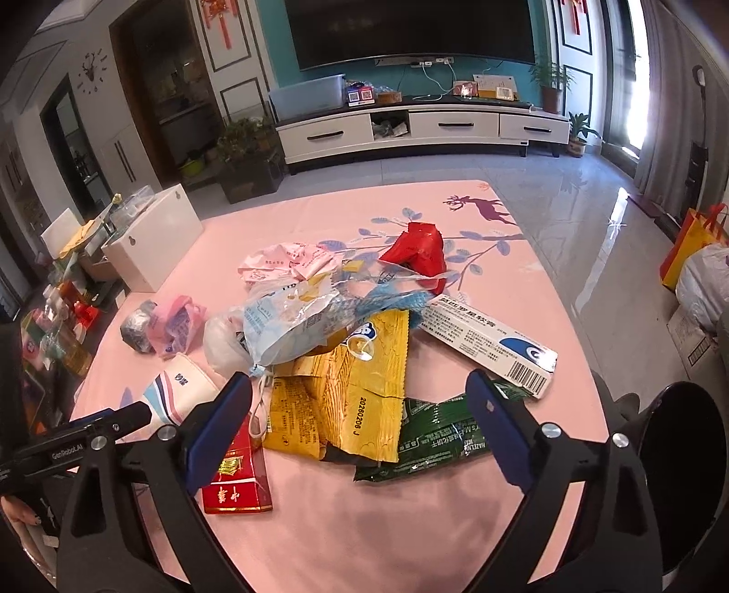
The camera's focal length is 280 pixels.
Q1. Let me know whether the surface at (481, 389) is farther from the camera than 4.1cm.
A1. Yes

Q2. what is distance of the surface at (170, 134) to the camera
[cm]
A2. 212.8cm

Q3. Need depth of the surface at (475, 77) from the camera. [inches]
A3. 55.5in

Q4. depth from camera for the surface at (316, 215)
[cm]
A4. 45.7cm

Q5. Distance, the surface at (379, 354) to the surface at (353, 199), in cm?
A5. 36.4cm

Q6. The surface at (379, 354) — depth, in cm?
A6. 17.6cm

